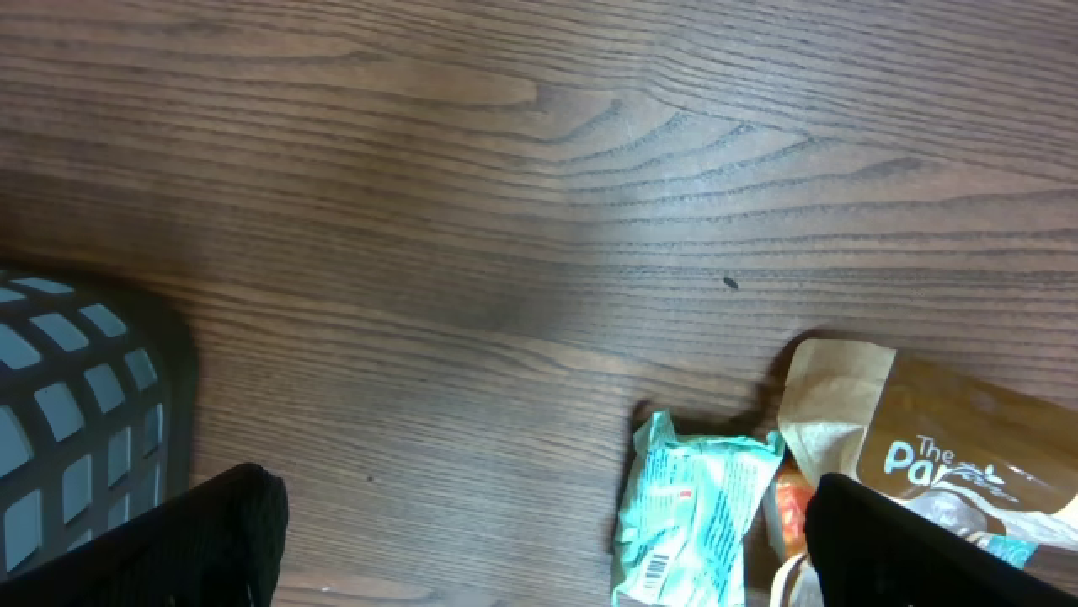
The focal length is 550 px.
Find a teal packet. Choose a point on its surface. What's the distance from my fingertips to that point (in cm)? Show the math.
Where the fingertips would meet: at (535, 498), depth ≈ 9.5 cm
Teal packet: at (701, 478), depth ≈ 26.5 cm
Forward = object depth − fingertip depth = 26.5 − 9.5 = 17.0 cm
Right of the fingertips ≈ 7.9 cm
Down from the fingertips ≈ 5.0 cm
Total distance = √(forward² + right² + down²) = √(17.0² + 7.9² + 5.0²) = 19.4 cm
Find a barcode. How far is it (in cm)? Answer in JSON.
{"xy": [657, 567], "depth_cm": 28.6}
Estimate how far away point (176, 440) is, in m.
0.272
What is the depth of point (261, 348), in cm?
28.6
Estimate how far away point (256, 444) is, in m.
0.298
